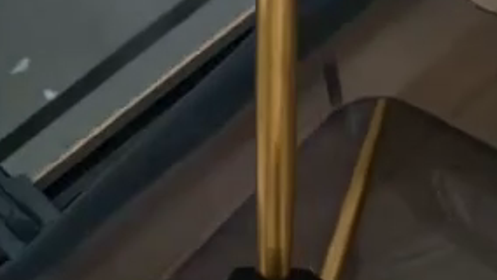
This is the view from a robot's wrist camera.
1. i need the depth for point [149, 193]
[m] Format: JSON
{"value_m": 0.21}
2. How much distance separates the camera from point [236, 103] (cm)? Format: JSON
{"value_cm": 23}
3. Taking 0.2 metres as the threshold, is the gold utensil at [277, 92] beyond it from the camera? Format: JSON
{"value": false}
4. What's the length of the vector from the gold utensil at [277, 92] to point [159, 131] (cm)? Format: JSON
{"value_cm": 12}
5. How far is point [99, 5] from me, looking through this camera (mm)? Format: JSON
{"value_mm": 1603}
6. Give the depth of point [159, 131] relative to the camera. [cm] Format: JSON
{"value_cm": 22}
